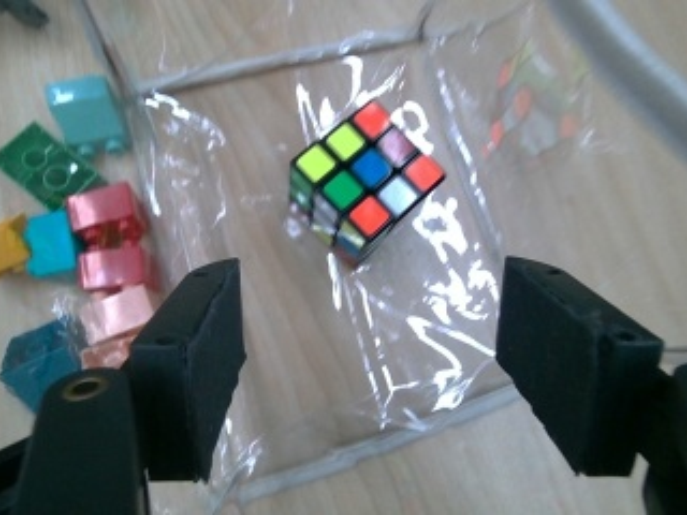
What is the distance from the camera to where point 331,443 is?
0.831ft

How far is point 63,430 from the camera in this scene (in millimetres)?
56

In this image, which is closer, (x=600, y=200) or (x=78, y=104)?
(x=78, y=104)

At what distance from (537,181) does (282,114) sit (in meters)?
0.171

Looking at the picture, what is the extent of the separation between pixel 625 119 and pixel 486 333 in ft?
0.618

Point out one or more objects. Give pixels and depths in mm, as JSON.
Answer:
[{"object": "puzzle cube", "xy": [363, 179], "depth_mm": 227}, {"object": "toy bricks", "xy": [67, 258], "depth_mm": 225}]

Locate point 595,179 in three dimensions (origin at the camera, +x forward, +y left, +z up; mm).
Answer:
(315, -168, 52)

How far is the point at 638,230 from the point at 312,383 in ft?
0.771

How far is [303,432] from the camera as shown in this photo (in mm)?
252

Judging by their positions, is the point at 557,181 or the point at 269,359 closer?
the point at 269,359

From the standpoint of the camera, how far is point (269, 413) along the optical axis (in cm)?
25.2

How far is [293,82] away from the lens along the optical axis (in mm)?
298

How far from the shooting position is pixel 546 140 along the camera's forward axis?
31.6 centimetres

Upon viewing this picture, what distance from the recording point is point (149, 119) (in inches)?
10.96

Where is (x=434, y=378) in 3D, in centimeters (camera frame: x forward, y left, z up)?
(26.9, -5.2, -6.9)

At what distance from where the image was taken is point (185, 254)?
0.868 ft

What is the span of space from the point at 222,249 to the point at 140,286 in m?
0.054

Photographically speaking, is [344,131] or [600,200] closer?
[344,131]
